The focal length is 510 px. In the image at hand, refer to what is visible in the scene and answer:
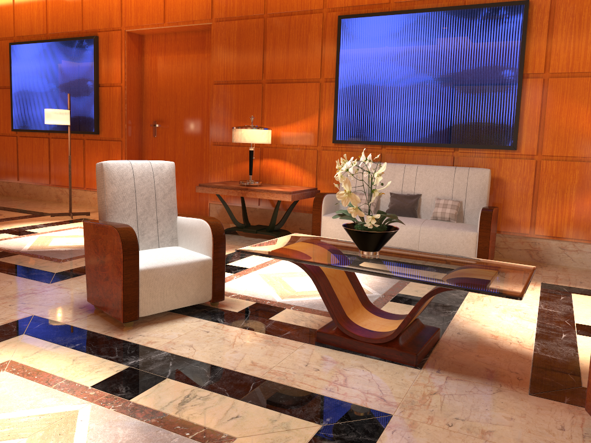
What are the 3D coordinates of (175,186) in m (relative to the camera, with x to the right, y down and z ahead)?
(-0.86, -0.10, 3.66)

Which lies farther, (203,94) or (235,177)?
(203,94)

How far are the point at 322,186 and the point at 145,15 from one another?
357 cm

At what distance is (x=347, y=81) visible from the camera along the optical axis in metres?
5.87

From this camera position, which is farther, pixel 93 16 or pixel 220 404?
pixel 93 16

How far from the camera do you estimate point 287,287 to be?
3.99 meters

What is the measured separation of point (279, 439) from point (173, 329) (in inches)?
50.5

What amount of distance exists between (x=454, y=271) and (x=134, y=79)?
6.33m

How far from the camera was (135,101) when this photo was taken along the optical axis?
7707mm

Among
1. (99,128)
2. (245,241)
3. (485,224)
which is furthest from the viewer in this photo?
(99,128)

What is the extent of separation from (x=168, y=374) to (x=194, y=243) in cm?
118

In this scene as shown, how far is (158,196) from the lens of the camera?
3531 millimetres

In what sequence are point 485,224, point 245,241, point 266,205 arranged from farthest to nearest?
point 266,205
point 245,241
point 485,224

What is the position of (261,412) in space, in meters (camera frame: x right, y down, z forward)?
(-0.14, 0.89, 2.15)

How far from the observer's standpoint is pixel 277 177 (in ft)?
21.2

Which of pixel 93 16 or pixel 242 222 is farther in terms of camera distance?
pixel 93 16

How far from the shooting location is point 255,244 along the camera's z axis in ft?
10.4

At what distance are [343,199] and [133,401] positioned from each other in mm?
1374

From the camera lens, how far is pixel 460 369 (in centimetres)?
263

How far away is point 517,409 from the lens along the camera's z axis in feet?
7.36

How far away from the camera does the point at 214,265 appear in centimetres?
340

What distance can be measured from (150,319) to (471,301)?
230cm

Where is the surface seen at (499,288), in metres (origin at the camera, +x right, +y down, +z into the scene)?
(0.95, 0.41, 2.37)
